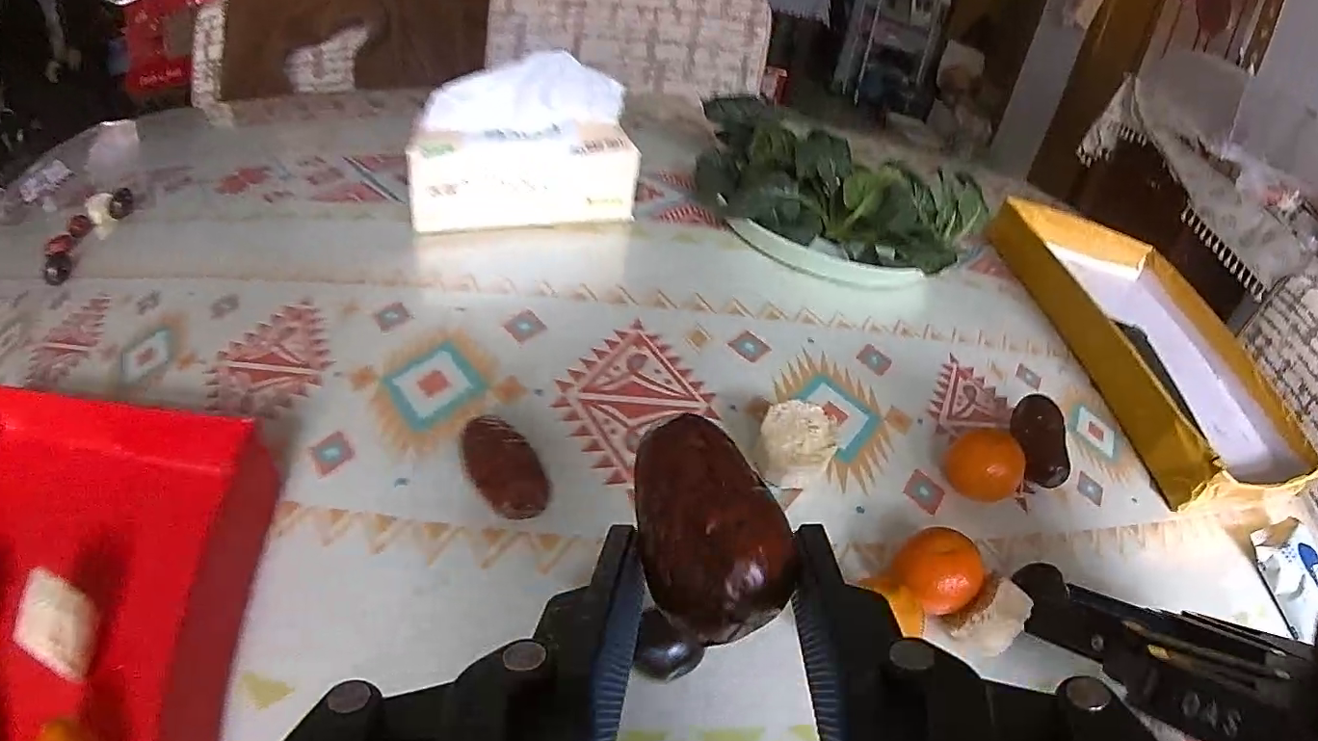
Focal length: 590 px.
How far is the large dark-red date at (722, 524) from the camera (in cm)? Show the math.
Physical span ≈ 2.8 cm
Opposite edges: (637, 544), (782, 511)
Span in the image = √((782 − 637)² + (544 − 511)²) = 149 px
Distance from the camera = focal length × physical span ÷ span in the image = 590 × 2.8 ÷ 149 = 11.1 cm
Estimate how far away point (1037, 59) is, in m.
2.404
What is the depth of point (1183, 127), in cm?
114.1
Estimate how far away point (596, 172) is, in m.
0.335
